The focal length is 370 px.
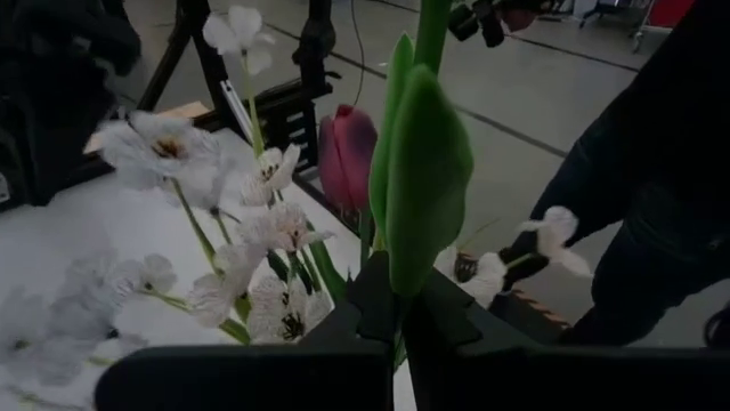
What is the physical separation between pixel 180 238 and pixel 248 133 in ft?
0.92

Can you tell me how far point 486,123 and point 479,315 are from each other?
2455 mm

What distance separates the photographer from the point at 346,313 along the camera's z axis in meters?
0.07

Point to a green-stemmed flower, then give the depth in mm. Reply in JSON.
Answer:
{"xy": [424, 171], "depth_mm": 74}

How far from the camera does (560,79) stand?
9.064ft

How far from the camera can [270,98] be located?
884 mm

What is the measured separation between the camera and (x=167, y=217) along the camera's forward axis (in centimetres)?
60.2

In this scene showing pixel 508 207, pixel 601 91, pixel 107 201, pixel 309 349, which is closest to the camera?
pixel 309 349

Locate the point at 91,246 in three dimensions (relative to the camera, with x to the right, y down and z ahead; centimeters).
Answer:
(-42.0, 5.7, 55.7)

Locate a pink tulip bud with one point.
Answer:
(347, 154)

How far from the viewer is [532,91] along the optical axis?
2.62m

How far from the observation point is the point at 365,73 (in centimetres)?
307.4

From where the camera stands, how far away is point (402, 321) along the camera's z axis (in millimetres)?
86

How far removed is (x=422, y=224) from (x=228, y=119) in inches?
31.68

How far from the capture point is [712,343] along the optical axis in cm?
43.3

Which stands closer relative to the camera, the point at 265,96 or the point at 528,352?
the point at 528,352

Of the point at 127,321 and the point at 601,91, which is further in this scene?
the point at 601,91

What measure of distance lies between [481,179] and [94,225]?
168.2cm

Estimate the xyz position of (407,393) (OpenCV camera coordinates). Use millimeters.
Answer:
(43, 197, 392)
